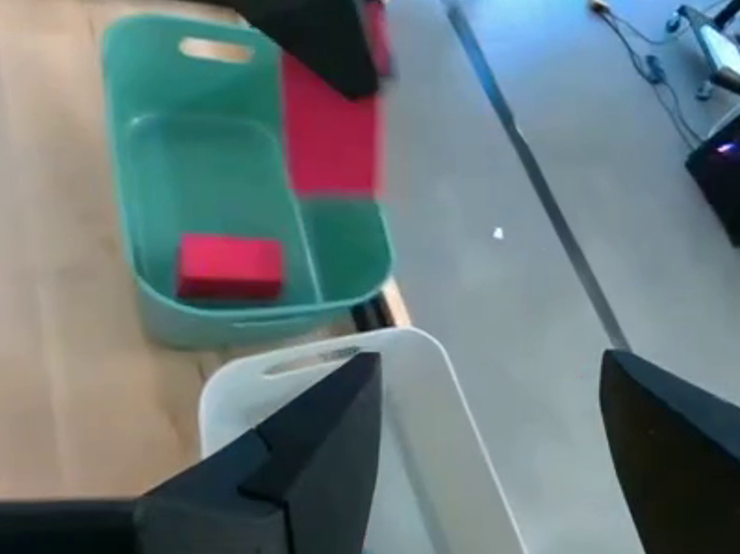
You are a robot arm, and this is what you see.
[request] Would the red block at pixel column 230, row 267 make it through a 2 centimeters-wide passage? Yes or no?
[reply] no
